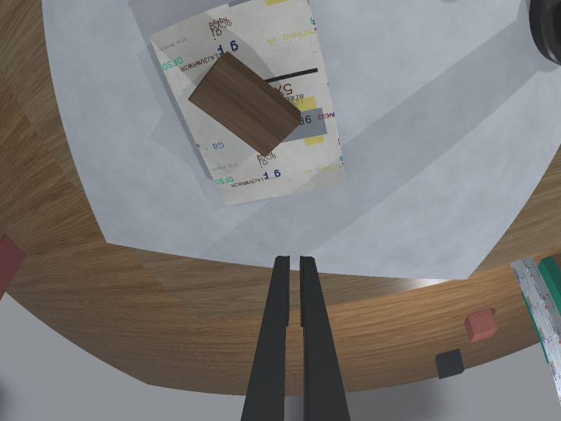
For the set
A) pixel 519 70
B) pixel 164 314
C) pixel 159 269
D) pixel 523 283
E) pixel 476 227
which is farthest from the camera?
pixel 164 314

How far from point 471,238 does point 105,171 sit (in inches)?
19.62

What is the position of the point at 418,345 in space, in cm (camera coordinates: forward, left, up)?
(222.3, -131.1, -128.1)

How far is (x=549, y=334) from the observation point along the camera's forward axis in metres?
0.667

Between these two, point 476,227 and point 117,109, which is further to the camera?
point 476,227

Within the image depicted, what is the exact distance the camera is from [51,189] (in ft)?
3.803

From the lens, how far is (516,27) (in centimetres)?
15.3

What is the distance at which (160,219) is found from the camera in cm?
34.3

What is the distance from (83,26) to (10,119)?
135.7cm

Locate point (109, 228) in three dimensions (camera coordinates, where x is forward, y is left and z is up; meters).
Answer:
(0.362, 0.254, -0.026)

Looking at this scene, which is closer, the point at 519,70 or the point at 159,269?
the point at 519,70

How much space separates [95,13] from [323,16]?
205mm

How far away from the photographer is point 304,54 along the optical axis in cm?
19.2

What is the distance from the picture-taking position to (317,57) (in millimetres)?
193

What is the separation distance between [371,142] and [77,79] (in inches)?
12.14

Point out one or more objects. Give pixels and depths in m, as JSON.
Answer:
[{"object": "block", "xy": [245, 104], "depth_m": 0.195}, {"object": "book", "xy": [283, 65], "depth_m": 0.199}]

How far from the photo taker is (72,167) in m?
0.291

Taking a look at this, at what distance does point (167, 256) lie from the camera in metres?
0.396
